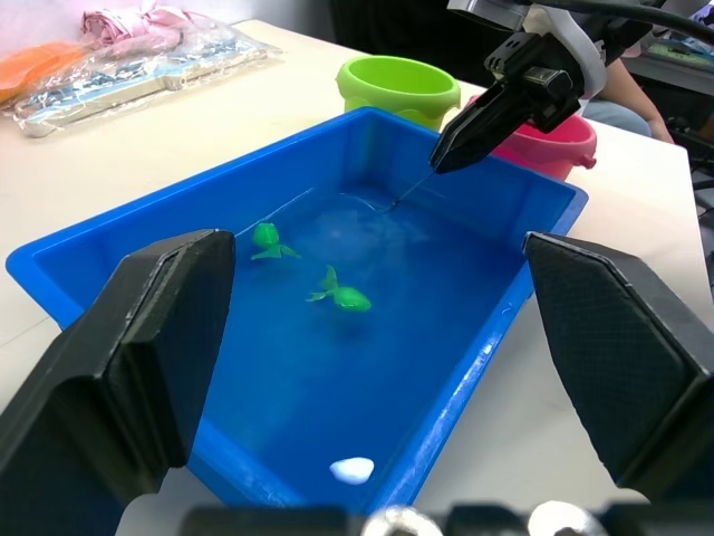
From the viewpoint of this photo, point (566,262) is 3.2 in away.
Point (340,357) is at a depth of 9.5 in.
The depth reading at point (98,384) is 2.1 in.
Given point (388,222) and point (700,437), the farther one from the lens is point (388,222).
